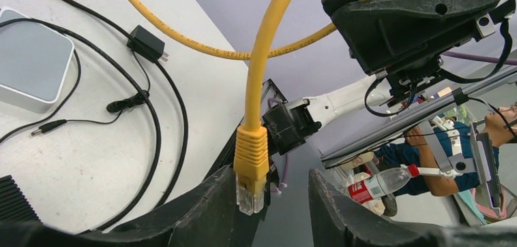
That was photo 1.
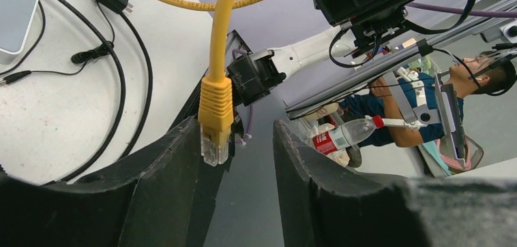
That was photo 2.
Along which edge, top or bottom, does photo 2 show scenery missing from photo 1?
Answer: bottom
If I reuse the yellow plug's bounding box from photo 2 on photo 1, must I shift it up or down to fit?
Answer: down
